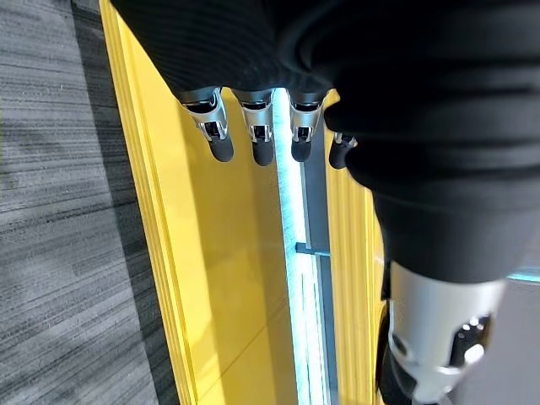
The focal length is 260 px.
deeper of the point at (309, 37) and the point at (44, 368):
The point at (44, 368).
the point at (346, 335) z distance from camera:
359mm.
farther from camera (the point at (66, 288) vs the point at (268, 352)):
The point at (268, 352).
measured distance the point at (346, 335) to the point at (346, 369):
55mm.
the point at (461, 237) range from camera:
52mm.
